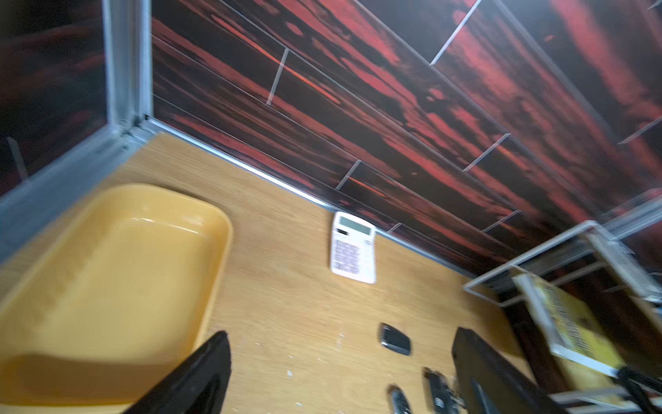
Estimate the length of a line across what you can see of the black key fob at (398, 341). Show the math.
Physical size ≈ 7.5 cm
Opposite edges: (380, 332), (411, 348)
Size in pixels = √((411 - 380)² + (348 - 332)²) = 35 px
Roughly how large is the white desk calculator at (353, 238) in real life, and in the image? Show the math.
Physical size ≈ 15.4 cm
Opposite edges: (353, 215), (353, 278)
Size in pixels = 278 - 215 = 63 px
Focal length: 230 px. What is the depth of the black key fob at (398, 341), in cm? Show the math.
Distance = focal length · physical size / size in pixels = 230 · 7.5 / 35 = 49.3 cm
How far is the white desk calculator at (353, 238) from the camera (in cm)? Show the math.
Distance = focal length · physical size / size in pixels = 230 · 15.4 / 63 = 56.2 cm
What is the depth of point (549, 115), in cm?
46.6
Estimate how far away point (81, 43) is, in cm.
35.0
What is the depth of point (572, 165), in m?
0.551
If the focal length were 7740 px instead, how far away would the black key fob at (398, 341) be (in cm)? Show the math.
Distance = focal length · physical size / size in pixels = 7740 · 7.5 / 35 = 1658.6 cm
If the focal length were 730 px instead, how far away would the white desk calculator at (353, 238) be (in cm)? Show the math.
Distance = focal length · physical size / size in pixels = 730 · 15.4 / 63 = 178.4 cm
